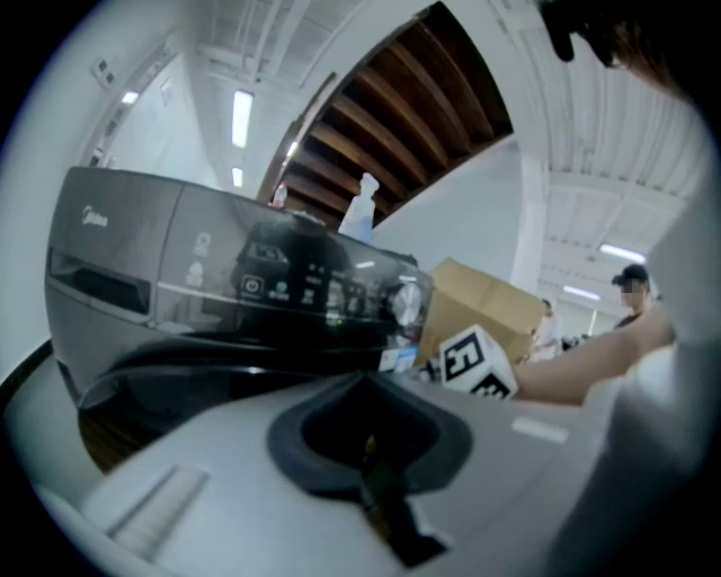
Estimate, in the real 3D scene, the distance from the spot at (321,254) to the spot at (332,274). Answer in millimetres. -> Looks like 25 millimetres.
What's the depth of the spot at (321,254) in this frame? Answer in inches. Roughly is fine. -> Roughly 7 inches.
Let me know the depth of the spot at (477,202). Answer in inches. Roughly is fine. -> Maybe 49 inches.
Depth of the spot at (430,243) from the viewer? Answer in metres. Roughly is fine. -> Estimated at 1.56 metres.
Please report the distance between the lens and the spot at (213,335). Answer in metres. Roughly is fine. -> It's 0.12 metres away.
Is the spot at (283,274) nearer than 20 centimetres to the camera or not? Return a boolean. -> true
